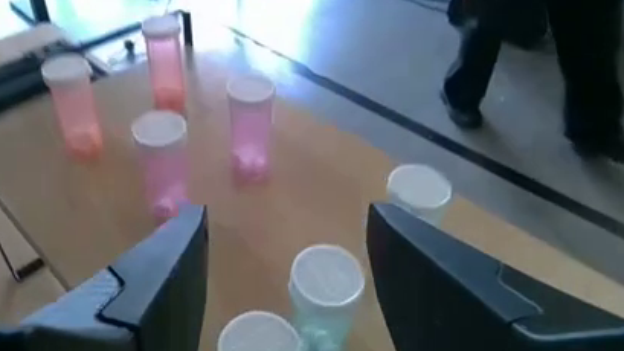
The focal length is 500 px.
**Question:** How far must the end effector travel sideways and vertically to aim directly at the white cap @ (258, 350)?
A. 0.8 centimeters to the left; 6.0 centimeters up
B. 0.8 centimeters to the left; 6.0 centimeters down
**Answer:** B

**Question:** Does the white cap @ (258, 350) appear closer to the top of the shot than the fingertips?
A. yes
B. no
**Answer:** B

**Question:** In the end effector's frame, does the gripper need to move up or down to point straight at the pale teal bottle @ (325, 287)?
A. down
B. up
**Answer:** A

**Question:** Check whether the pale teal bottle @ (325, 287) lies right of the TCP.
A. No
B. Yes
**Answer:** B

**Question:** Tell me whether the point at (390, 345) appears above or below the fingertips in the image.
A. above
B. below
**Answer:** B

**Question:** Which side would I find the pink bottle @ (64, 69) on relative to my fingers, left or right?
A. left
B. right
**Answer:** A

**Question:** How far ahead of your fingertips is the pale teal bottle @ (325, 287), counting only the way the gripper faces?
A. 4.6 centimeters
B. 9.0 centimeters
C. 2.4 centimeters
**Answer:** A

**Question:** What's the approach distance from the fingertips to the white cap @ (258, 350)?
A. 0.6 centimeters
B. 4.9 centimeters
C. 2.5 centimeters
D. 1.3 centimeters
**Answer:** C

